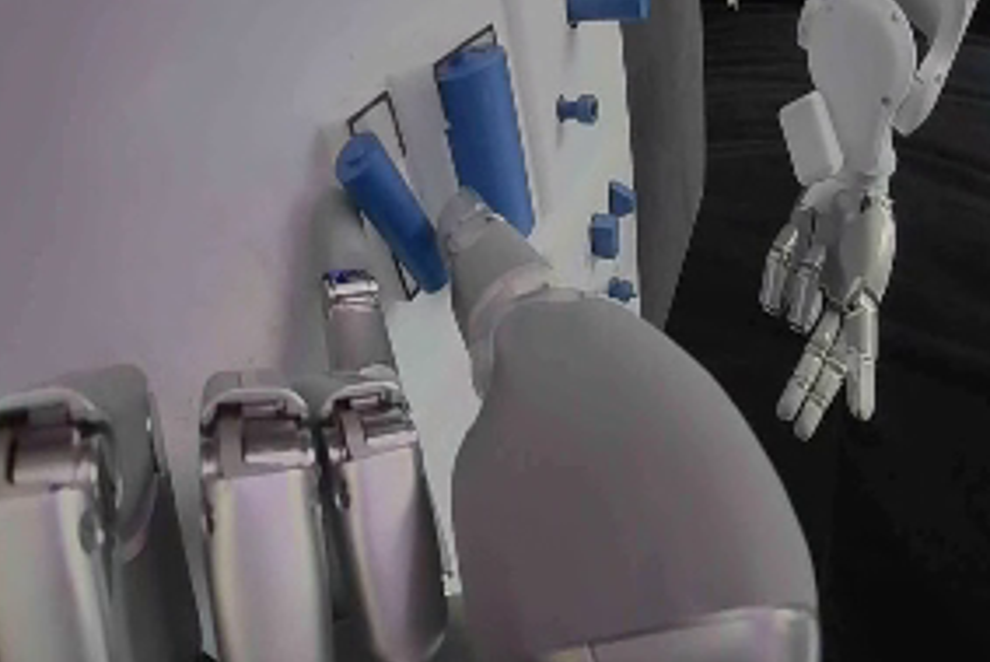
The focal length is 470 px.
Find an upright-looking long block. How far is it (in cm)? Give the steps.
Pixel: (481, 124)
Edge pixels: (450, 143), (519, 131)
Apparent size = √((519 - 450)² + (143 - 131)²) = 70 px
True size ≈ 2.5 cm
Distance from the camera = focal length · true size / apparent size = 470 · 2.5 / 70 = 16.8 cm
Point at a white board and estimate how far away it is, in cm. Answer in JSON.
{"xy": [159, 82], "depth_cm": 9.6}
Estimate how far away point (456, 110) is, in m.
0.15
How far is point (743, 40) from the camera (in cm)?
170.4
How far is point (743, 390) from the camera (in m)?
0.83
